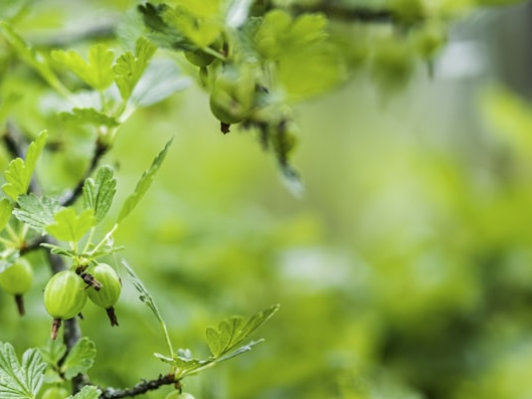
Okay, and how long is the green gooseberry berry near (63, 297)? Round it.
About 2 centimeters, I think.

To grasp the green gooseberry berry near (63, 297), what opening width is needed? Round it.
I'd estimate 1 centimeter.

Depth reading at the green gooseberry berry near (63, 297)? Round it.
Approximately 30 centimeters.

